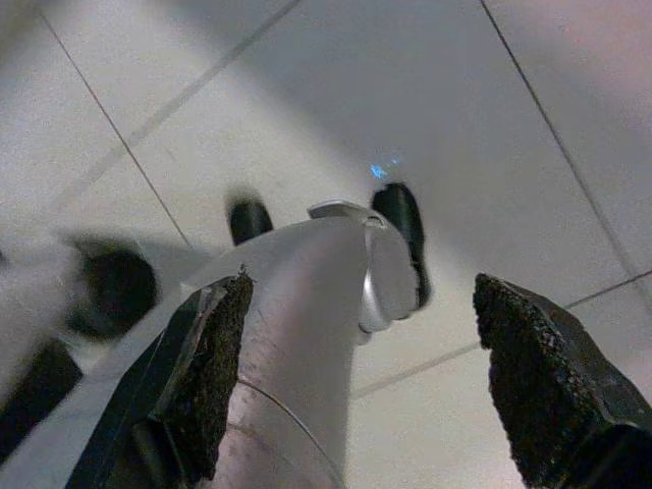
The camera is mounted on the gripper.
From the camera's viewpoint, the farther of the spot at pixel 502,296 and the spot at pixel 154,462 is the spot at pixel 502,296.
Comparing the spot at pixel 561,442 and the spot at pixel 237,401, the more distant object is the spot at pixel 237,401.
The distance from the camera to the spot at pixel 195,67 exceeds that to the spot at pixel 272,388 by 521 millimeters.
